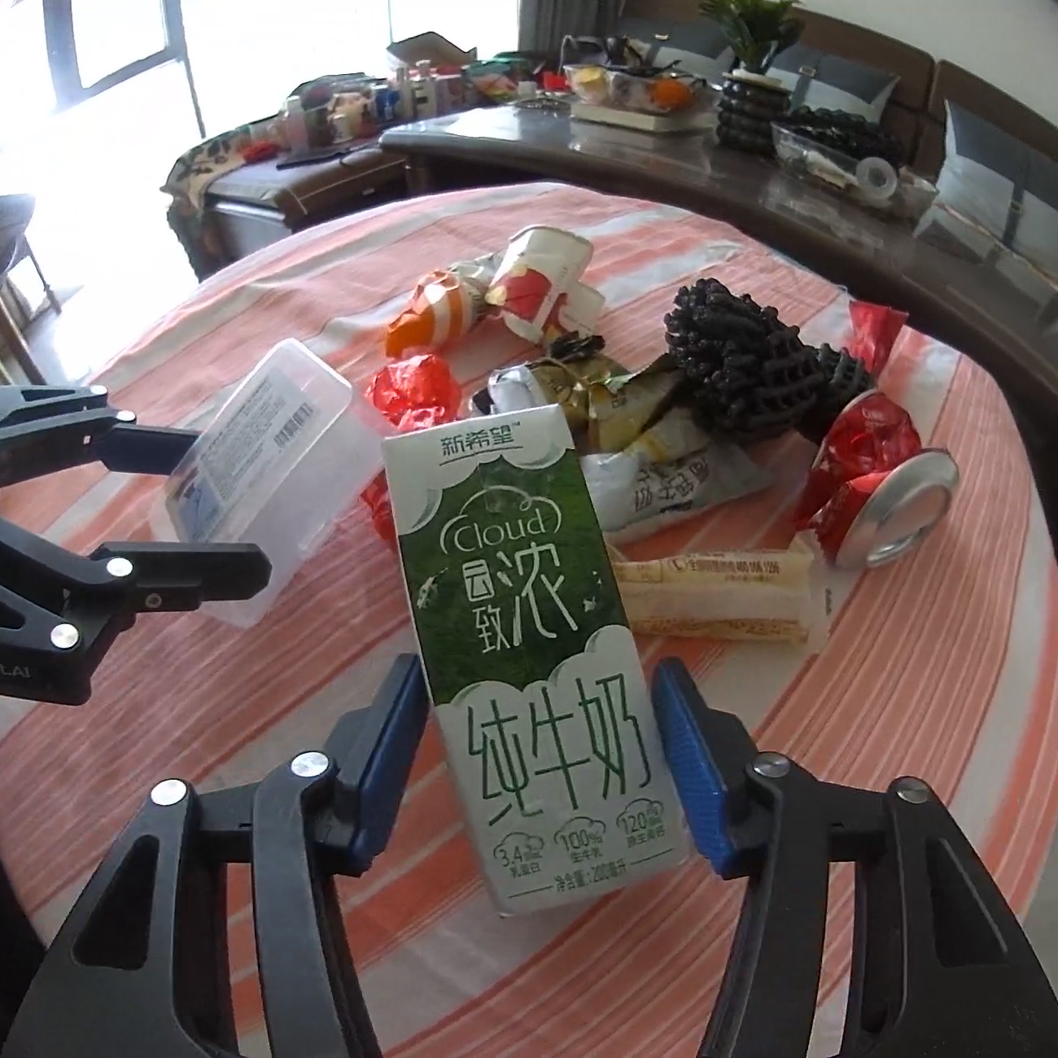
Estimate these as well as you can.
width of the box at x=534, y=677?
4.5 centimeters
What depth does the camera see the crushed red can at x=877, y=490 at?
13.8 centimeters
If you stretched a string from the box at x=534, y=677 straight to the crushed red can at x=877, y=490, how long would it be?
12.7 centimeters
